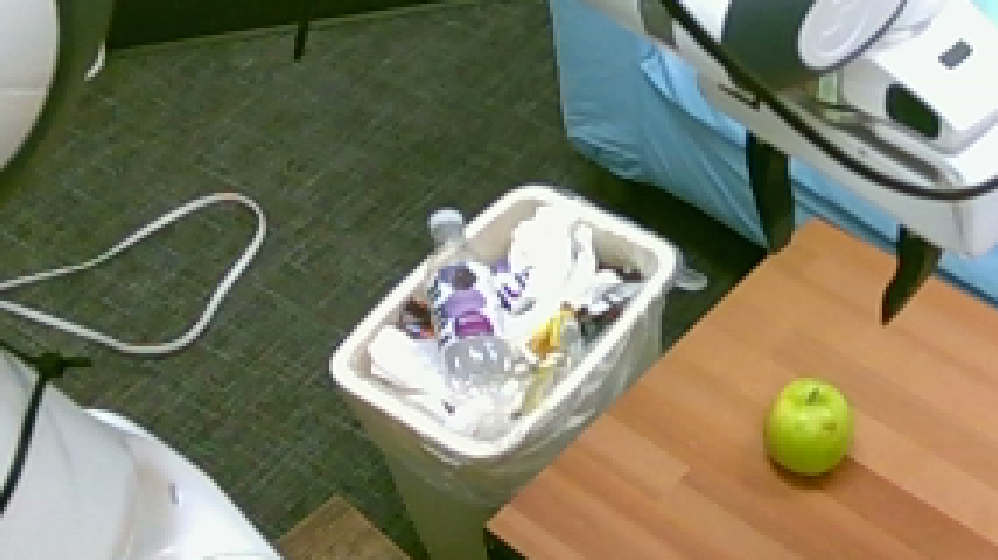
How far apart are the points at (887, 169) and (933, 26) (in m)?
0.089
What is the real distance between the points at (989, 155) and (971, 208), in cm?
3.0
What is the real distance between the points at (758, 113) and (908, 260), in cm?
12.0
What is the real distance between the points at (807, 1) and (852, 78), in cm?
12.3
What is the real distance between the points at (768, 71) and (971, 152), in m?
0.139
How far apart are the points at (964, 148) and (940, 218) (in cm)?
6.0
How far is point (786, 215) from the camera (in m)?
0.849
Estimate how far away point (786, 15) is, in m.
0.566
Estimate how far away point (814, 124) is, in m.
0.760
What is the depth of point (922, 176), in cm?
72.0
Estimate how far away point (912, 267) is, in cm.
78.6
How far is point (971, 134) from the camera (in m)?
0.681
